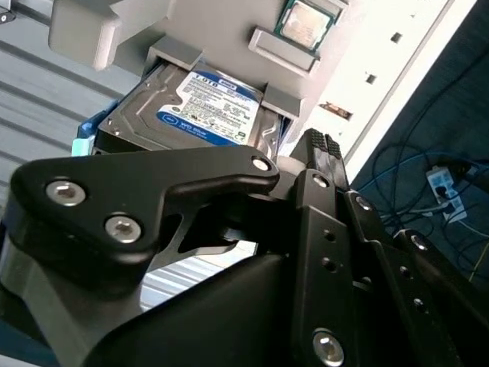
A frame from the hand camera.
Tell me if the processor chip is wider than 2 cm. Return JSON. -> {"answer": true}
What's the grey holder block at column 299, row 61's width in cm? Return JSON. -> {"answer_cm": 1.9}
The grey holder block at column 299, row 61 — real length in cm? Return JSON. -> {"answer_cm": 5.7}
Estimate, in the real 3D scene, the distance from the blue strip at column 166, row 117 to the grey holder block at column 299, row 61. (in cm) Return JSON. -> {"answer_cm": 13.2}
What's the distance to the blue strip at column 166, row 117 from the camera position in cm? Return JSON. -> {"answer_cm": 24.7}
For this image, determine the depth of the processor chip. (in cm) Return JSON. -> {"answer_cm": 31.1}
